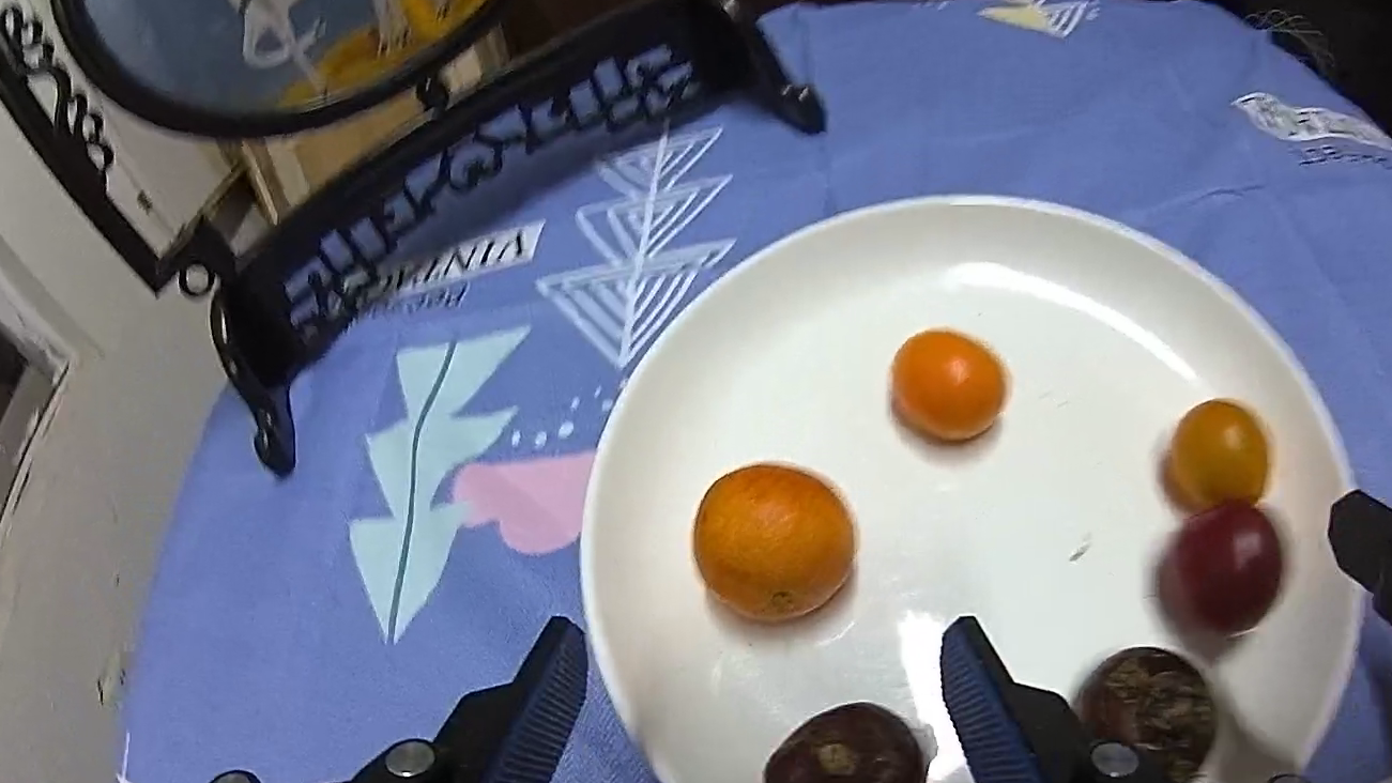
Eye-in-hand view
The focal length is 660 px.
If a robot used the cherry tomato seen at (1219, 454)'s position as its estimate of where the small orange seen at (773, 531) is, which way would that estimate be off in the image, right or left?
Right
Which of the cherry tomato seen at (1219, 454) or the small orange seen at (773, 531) does not have the other one to its right, from the camera's view?
The cherry tomato
